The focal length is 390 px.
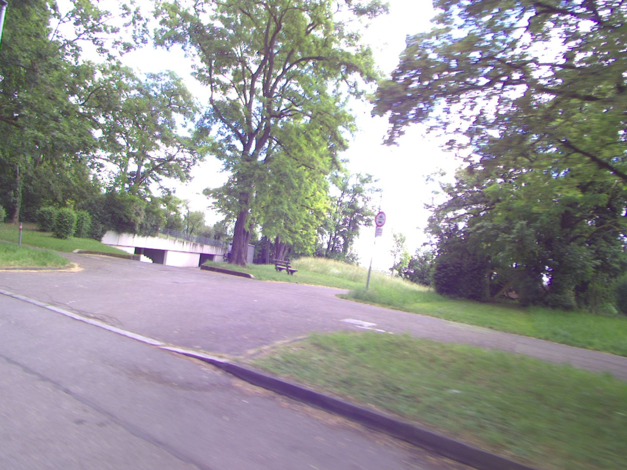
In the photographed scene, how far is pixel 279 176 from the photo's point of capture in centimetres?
1990

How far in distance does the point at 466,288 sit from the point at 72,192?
30.2 m

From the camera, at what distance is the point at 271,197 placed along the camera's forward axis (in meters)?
21.9

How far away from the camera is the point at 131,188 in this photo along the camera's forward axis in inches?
1236

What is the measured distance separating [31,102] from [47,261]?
15.3 ft

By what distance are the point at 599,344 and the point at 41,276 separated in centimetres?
1382

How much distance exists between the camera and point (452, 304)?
53.6ft

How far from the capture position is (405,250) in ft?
146

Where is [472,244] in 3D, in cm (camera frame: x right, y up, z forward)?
(823, -46, 2038)

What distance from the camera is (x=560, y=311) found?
15431 millimetres

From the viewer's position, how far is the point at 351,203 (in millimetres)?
58782

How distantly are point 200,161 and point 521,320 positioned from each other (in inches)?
1260

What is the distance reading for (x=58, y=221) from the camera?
2472 cm

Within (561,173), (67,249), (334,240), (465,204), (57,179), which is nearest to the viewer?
(561,173)

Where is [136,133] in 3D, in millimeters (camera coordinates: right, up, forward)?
(-7010, 3844, 15187)

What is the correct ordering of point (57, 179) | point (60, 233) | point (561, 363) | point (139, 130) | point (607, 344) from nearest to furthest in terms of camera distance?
point (561, 363), point (607, 344), point (139, 130), point (60, 233), point (57, 179)

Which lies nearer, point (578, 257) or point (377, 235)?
point (377, 235)

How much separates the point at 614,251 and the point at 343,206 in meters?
39.0

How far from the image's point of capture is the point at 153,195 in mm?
40246

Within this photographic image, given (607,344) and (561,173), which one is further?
(607,344)

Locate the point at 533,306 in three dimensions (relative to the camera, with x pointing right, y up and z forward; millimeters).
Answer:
(8982, -2815, 15989)

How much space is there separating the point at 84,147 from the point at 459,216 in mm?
18038

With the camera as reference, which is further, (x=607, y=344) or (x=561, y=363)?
(x=607, y=344)
